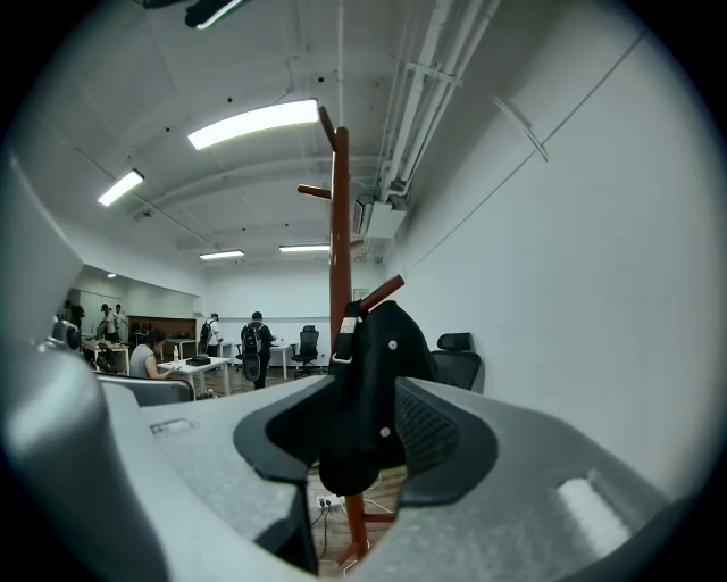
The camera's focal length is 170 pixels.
1. Would you say point (x=468, y=279) is behind point (x=256, y=186), depth-wise, from the camera's view?
no
2. From the camera's point of view, which is nearer: point (x=266, y=341) or point (x=215, y=273)?
Point (x=266, y=341), I think.
3. what depth is point (x=411, y=146) at
In feet, please.
Roughly 4.8 ft.
4. Point (x=495, y=329) — depth, in feet?
About 3.8 ft.
